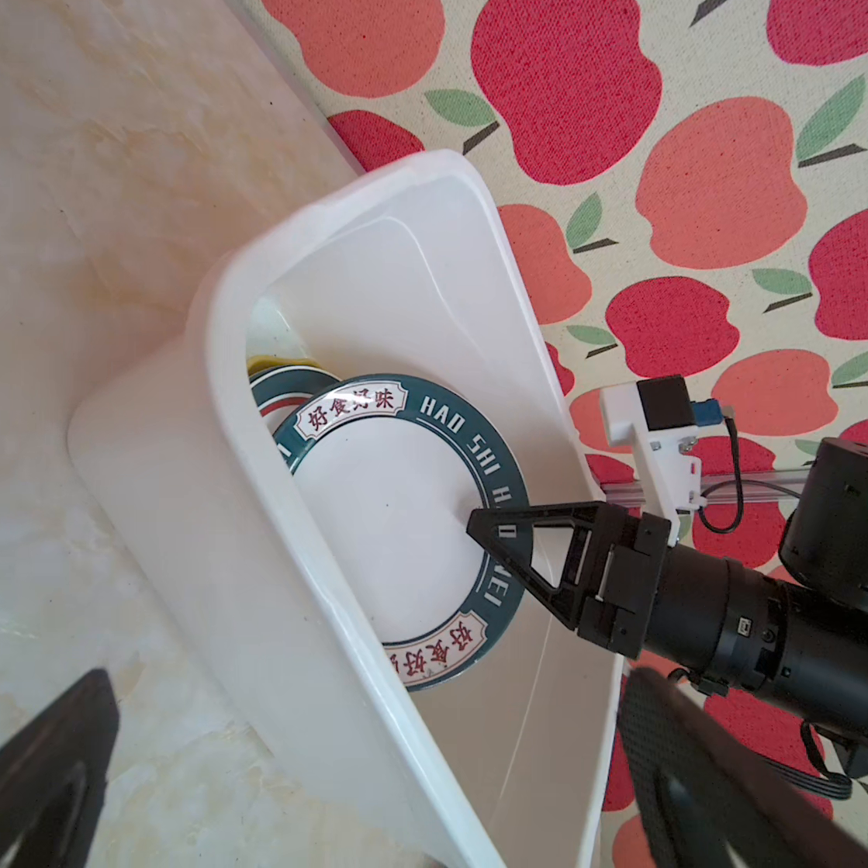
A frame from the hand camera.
The white plastic bin @ (514, 803), left of the hand or right of it? Reply in plain English. -> Right.
Is the plate @ (395, 457) positioned less than 4 in from the arm's fingertips? Return a boolean. -> False
How far off is the white plastic bin @ (514, 803) from whoever took this picture, in inches? Reply in plain English. -> 11.4 in or so.
From the wrist camera's point of view, how high or low is the white plastic bin @ (514, 803) relative to the gripper's aim, in inches? Reply in plain English. -> Estimate: 9.1 in down.
